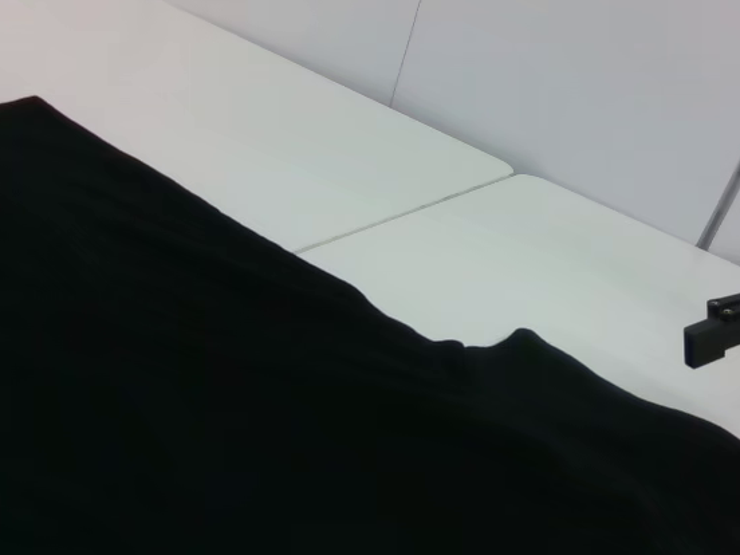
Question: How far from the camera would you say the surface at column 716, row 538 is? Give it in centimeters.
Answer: 38.4 cm.

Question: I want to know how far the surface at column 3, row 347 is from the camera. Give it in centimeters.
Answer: 37.9 cm.

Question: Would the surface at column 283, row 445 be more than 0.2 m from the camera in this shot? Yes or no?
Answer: Yes.

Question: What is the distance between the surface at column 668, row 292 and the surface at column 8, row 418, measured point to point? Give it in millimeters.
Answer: 499 mm.

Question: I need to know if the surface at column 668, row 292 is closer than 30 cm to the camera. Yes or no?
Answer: No.

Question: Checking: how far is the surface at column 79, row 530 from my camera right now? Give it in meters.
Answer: 0.303 m.

